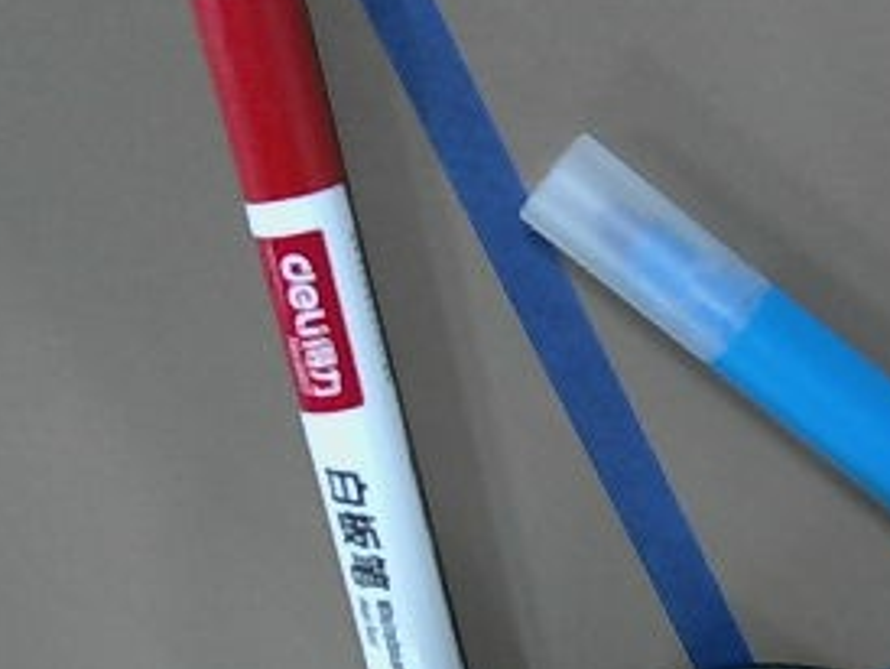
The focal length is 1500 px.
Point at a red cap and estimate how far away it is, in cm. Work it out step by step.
Position in the image: (251, 17)
Edge pixels: (218, 99), (319, 74)
Size in the image = sqrt((319 - 218)**2 + (99 - 74)**2) = 104 px
Real size ~ 1.5 cm
Distance = focal length * real size / size in the image = 1500 * 1.5 / 104 = 21.6 cm
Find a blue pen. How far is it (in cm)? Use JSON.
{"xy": [596, 209], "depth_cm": 21.4}
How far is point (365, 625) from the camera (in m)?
0.242
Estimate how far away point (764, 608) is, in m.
0.244
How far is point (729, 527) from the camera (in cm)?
23.9
